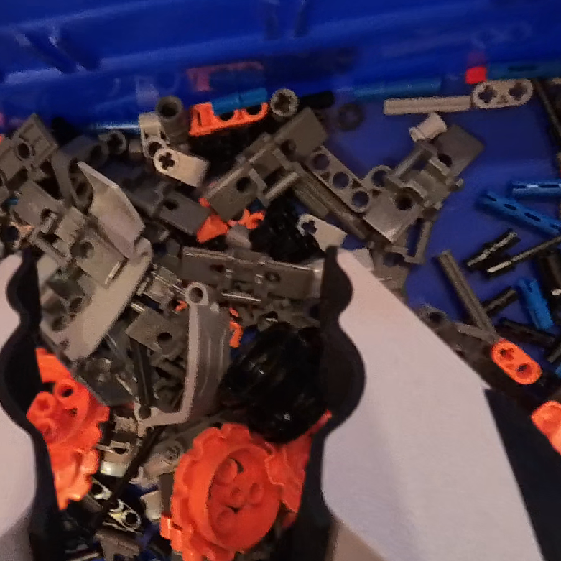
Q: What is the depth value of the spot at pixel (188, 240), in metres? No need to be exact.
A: Close to 0.18 m.
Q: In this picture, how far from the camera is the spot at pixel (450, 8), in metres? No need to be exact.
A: 0.13 m or so.
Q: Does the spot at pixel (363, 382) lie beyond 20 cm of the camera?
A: no
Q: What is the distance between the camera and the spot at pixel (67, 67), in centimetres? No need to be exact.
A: The spot at pixel (67, 67) sits about 13 cm away.
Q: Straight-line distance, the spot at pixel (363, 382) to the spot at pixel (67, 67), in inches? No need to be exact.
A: 4 in or so.
